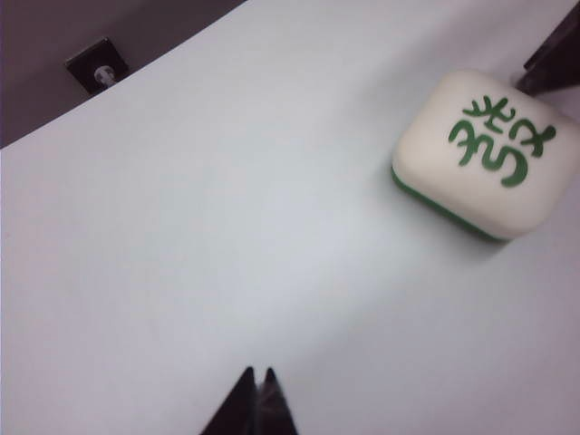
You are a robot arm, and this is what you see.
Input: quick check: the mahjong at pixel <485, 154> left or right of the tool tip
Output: right
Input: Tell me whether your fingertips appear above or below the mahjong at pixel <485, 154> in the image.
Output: below
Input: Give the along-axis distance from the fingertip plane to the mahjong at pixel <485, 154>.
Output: 16.9 centimeters
